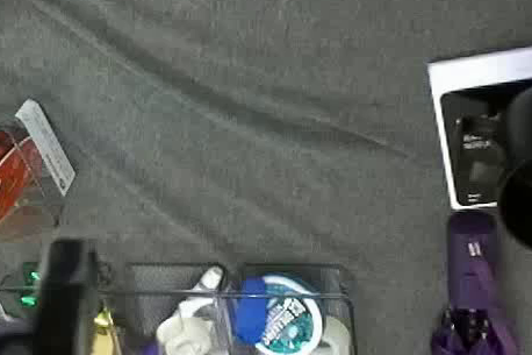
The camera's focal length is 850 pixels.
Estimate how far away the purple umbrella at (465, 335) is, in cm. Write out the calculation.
True size ≈ 6.6 cm
Endpoints: (434, 333), (515, 340)
Size in the image = √((515 - 434)² + (340 - 333)²) = 81 px
Distance = focal length × true size / size in the image = 850 × 6.6 / 81 = 69.3 cm
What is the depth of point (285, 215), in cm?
74.5
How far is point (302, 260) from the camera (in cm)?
76.5
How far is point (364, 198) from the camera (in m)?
0.714
